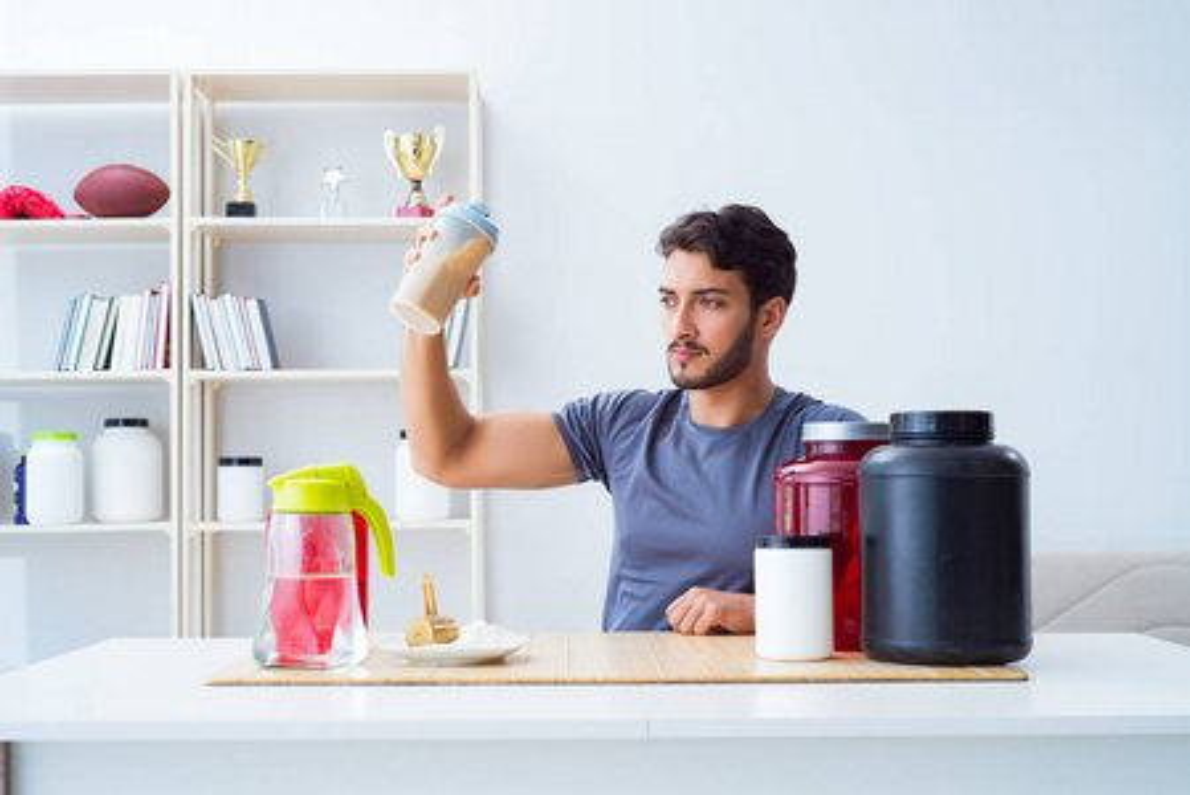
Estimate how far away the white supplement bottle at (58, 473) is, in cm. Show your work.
Endpoints: (55, 432), (55, 525)
True size ≈ 23.1 cm
Apparent size = 525 - 432 = 93 px
Focal length ≈ 1370 px
Distance = focal length × true size / apparent size = 1370 × 23.1 / 93 = 340.3 cm
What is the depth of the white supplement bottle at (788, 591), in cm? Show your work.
Endpoints: (792, 535), (795, 661)
True size ≈ 12.0 cm
Apparent size = √((795 - 792)² + (661 - 535)²) = 126 px
Distance = focal length × true size / apparent size = 1370 × 12.0 / 126 = 130.5 cm
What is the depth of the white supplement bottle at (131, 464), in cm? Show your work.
Endpoints: (127, 417), (127, 523)
True size ≈ 26.5 cm
Apparent size = 523 - 417 = 106 px
Distance = focal length × true size / apparent size = 1370 × 26.5 / 106 = 342.5 cm
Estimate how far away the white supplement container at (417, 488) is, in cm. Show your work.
Endpoints: (403, 430), (403, 522)
True size ≈ 22.7 cm
Apparent size = 522 - 430 = 92 px
Distance = focal length × true size / apparent size = 1370 × 22.7 / 92 = 338.0 cm
